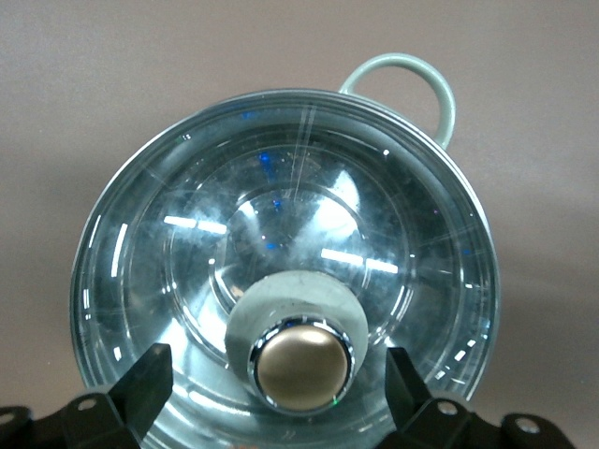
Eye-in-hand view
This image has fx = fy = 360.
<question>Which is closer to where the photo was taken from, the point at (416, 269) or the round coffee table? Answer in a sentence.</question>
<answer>I can't answer that: there isn't a round coffee table in the photo.</answer>
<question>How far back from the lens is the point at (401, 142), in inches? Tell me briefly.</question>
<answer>Looks like 7.9 in.</answer>
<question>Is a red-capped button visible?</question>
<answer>no</answer>
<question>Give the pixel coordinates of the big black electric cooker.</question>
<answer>There isn't a big black electric cooker in this view.</answer>
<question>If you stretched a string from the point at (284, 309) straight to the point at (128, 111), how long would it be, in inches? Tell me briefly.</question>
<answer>Around 9.8 in, point to point.</answer>
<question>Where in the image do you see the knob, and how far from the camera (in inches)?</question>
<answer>(301, 364), 5.6 in</answer>
